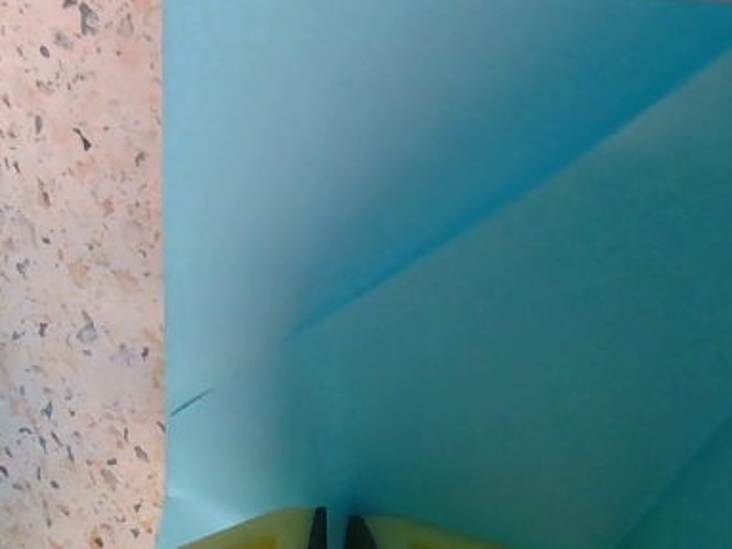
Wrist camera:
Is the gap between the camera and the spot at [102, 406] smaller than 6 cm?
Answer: no
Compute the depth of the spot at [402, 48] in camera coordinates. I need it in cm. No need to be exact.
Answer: That's 7 cm.
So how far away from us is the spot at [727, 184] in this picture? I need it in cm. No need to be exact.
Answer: Estimated at 6 cm.
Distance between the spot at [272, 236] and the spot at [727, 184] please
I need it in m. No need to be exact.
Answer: I get 0.05 m.
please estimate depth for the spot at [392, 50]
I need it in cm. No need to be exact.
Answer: It's roughly 7 cm from the lens.
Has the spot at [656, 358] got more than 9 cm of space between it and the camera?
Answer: no
